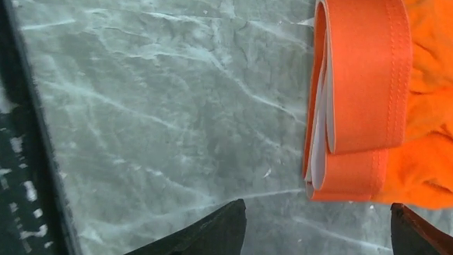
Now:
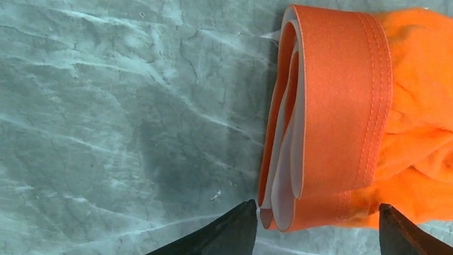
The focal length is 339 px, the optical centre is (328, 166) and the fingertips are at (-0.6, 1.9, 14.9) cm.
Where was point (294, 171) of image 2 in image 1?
[328, 130]
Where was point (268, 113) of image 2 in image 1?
[309, 92]
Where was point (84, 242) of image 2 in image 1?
[160, 214]
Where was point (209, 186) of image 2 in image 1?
[261, 164]
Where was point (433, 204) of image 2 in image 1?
out of view
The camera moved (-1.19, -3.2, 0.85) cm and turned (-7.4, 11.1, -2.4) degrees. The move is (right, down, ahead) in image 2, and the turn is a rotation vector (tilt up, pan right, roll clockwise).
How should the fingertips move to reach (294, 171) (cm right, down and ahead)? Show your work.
In image 1: (328, 130)
Lens distortion: small
Corrected for the turn = (328, 130) rotated by (7.4, -11.1, 2.4) degrees = (263, 82)
Parallax in y = 82 − 171 = -89 px
Pixels from centre = 82 − 166 = -84 px
Depth = (focal length × move down − pixels from centre × move ahead) ÷ parallax = (339 × (-3.2) − (-84) × 0.85) ÷ (-89) = (-1084.8 − (-71.4)) ÷ (-89) = -1013.4 ÷ (-89) = 11.4 cm
Right of the camera = (x − centre x) × depth ÷ focal length = (294 − 328) × 11.4 ÷ 339 = -1.1 cm
Down from the camera = (y − centre y) × depth ÷ focal length = (171 − 166) × 11.4 ÷ 339 = 0.2 cm
Offset = (right, down, depth) − fingertips = (-1.1, 0.2, 11.4) − (-0.6, 1.9, 14.9) = (-0.5, -1.7, -3.5) cm
Between the fingers? no
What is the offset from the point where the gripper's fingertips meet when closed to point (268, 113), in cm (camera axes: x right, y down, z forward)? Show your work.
In image 1: (309, 92)
Lens distortion: small
Corrected for the turn = (309, 92) rotated by (7.4, -11.1, 2.4) degrees = (244, 39)
Parallax in y = 39 − 113 = -74 px
Pixels from centre = 39 − 166 = -127 px
Depth = (focal length × move down − pixels from centre × move ahead) ÷ parallax = (339 × (-3.2) − (-127) × 0.85) ÷ (-74) = (-1084.8 − (-107.95)) ÷ (-74) = -976.85 ÷ (-74) = 13.2 cm
Right of the camera = (x − centre x) × depth ÷ focal length = (268 − 328) × 13.2 ÷ 339 = -2.3 cm
Down from the camera = (y − centre y) × depth ÷ focal length = (113 − 166) × 13.2 ÷ 339 = -2.1 cm
Offset = (right, down, depth) − fingertips = (-2.3, -2.1, 13.2) − (-0.6, 1.9, 14.9) = (-1.7, -4.0, -1.7) cm
Between the fingers? no
